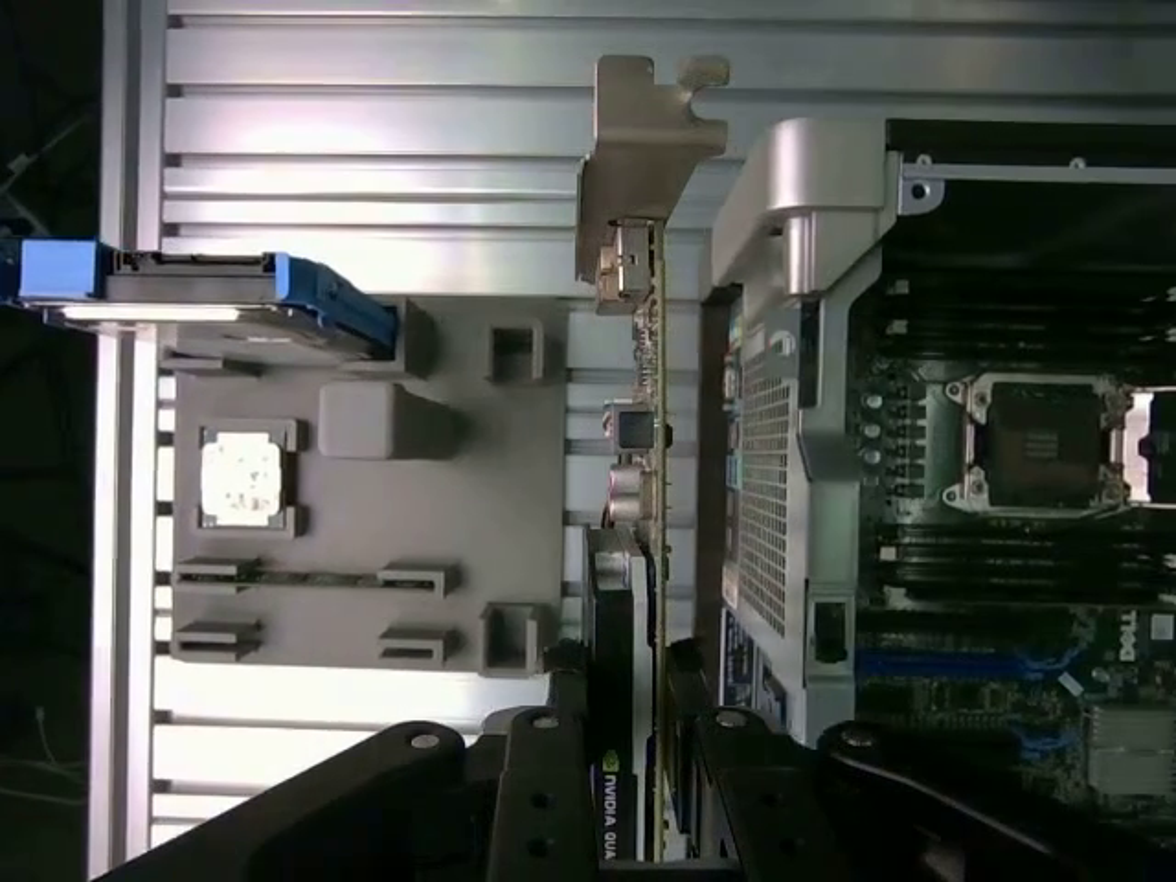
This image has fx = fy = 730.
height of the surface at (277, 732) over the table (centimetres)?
0.0

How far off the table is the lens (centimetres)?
40.0

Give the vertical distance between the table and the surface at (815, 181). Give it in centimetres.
16.6

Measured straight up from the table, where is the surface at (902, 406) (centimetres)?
1.7

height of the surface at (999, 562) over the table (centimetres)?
1.6

